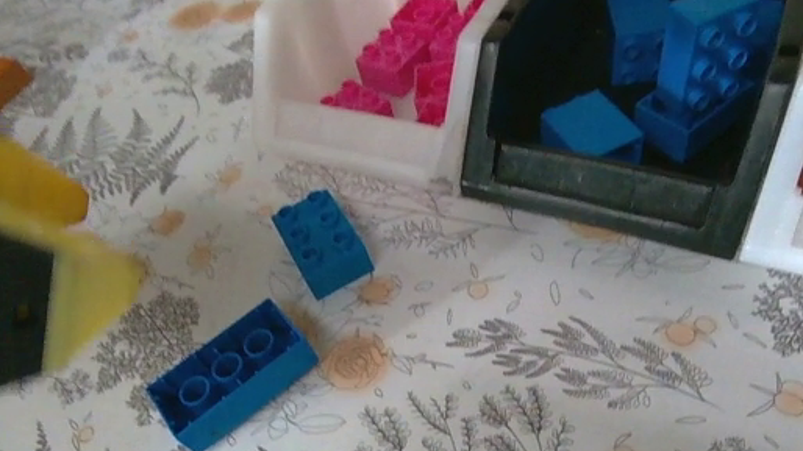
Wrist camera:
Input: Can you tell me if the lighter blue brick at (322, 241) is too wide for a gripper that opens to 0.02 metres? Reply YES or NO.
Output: YES
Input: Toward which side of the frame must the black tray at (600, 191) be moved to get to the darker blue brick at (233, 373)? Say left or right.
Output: left
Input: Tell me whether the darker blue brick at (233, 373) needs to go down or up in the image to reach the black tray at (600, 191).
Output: up
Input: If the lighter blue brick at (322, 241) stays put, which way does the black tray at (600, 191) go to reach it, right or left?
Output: left
